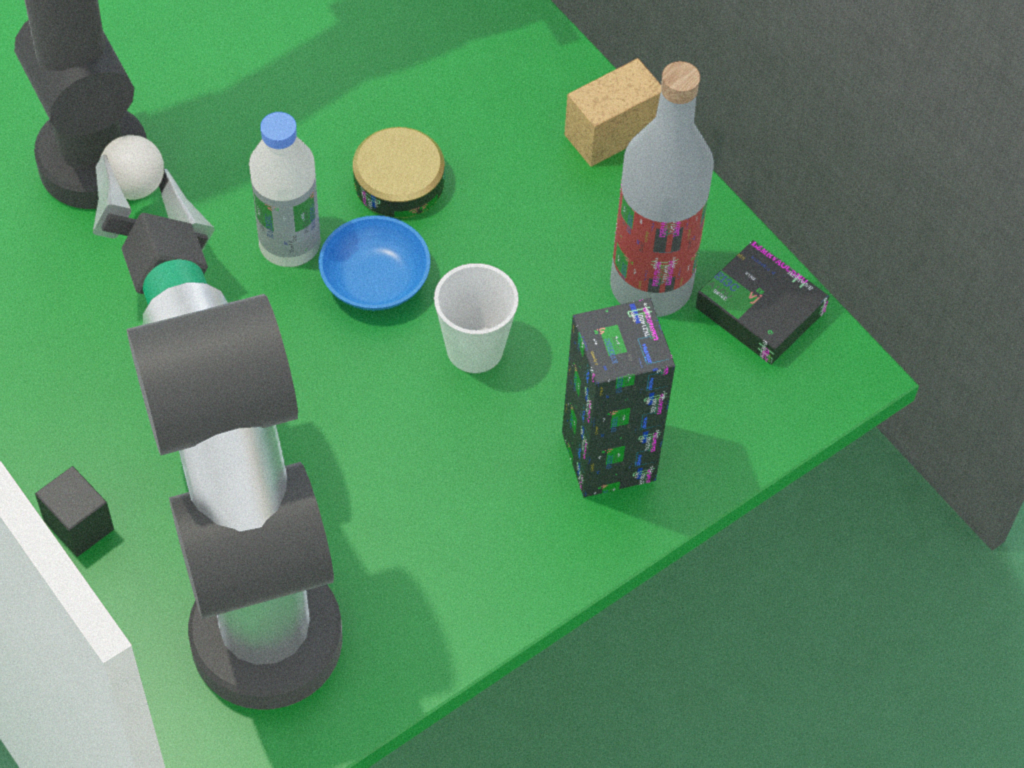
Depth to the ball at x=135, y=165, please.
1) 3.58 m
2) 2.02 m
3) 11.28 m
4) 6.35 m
2
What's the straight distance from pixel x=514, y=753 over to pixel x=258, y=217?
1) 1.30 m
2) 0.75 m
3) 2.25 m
2
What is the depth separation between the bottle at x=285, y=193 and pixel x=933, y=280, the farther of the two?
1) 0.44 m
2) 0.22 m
1
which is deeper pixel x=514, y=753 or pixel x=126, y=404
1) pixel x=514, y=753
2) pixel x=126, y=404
1
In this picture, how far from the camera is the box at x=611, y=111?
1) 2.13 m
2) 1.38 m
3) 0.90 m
1
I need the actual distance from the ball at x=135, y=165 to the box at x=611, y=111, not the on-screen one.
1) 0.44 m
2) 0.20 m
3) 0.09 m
1
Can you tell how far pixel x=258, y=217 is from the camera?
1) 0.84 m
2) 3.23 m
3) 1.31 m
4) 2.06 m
4
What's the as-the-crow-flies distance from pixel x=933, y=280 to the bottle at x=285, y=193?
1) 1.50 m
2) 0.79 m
2
